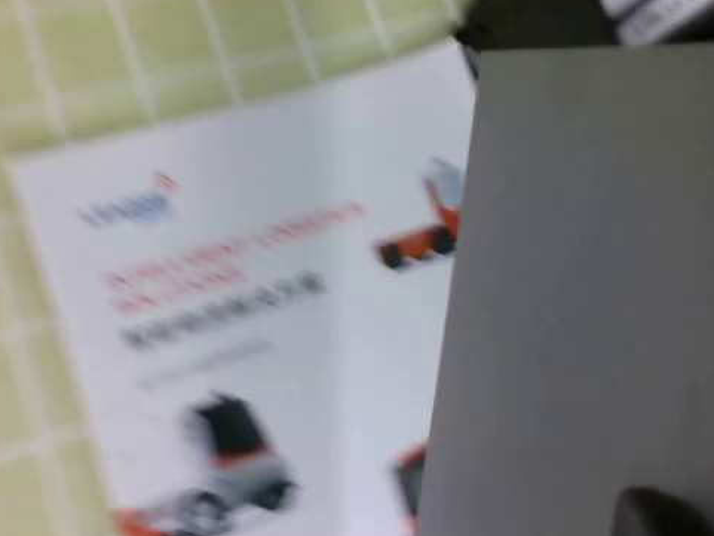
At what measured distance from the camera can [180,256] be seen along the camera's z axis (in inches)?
15.82

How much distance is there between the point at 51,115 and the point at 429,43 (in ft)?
0.635

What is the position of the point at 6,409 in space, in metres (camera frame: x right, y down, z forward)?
(-0.145, 0.058, 0.364)

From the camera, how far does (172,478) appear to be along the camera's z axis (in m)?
0.372

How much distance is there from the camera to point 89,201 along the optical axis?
0.397 m

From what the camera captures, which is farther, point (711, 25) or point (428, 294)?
point (428, 294)

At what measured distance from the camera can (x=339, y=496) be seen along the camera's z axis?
1.272 ft

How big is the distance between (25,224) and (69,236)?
0.019m

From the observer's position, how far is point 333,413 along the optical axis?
0.398 meters

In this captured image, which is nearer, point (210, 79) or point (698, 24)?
point (698, 24)

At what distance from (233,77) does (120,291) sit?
0.121m

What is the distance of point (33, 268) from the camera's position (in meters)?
0.382

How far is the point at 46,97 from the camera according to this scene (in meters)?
0.408

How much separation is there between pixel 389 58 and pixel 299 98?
55 millimetres

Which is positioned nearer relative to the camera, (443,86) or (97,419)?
(97,419)

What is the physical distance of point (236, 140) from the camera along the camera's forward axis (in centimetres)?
42.7

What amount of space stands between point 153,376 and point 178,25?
17.2cm

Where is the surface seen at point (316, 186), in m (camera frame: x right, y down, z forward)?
(-0.019, -0.039, 0.430)

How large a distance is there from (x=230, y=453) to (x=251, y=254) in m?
0.092

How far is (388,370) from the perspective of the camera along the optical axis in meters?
0.410

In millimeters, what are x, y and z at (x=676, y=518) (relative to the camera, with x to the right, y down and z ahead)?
(36, 28, 103)
